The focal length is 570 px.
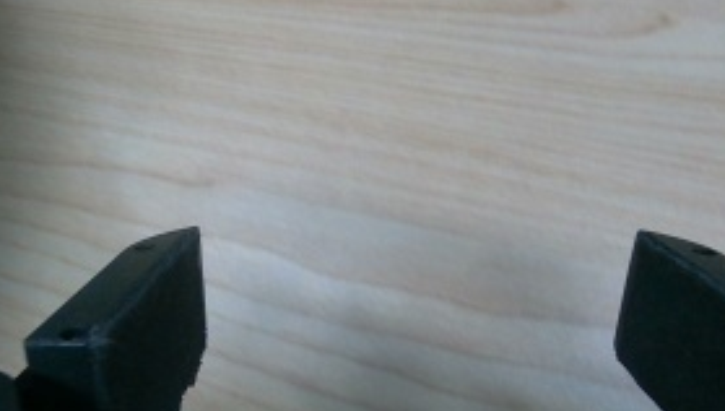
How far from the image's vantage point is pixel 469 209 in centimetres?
15.0

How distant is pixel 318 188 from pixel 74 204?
0.226 ft

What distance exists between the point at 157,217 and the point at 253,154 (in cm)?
3.2

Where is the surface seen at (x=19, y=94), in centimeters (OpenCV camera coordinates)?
(-11.0, -3.5, 18.1)

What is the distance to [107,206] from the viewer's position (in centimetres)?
15.6

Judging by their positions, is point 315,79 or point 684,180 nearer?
point 684,180

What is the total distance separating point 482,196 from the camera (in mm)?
152

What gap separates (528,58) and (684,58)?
0.153 feet

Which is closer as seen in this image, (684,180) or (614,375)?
(614,375)

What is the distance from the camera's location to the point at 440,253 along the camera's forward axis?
0.472ft

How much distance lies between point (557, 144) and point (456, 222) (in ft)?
0.127

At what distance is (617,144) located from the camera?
15.9cm

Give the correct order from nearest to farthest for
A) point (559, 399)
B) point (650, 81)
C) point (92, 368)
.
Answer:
point (92, 368) → point (559, 399) → point (650, 81)

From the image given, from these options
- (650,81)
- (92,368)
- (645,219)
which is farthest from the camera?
(650,81)

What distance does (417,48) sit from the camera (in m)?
0.183

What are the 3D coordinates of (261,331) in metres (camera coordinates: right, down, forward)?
(-0.025, 0.031, 0.135)

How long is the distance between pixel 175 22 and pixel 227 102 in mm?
44

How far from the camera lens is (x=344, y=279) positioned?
0.141 m

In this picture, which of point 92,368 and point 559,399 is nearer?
point 92,368

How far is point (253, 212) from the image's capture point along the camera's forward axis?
0.502ft

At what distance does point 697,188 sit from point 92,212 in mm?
164

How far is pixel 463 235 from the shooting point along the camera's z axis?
0.480 feet

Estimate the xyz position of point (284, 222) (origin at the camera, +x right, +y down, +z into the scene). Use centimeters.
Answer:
(-2.1, 0.5, 15.1)
